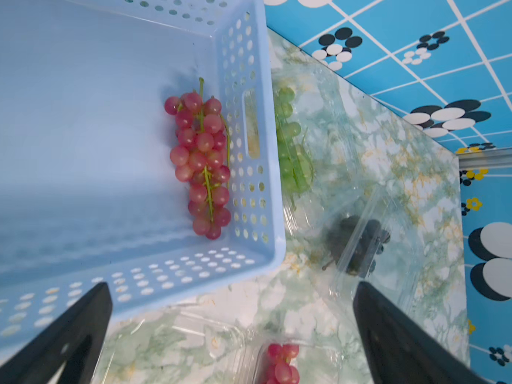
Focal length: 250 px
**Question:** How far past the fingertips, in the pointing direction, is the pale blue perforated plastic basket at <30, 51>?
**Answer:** Around 17 cm.

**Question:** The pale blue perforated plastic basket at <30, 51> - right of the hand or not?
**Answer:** No.

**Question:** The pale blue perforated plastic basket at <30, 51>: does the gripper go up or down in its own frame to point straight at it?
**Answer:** Up.

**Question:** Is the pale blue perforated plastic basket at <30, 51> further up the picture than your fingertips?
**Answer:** Yes.

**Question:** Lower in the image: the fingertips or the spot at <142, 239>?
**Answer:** The fingertips.

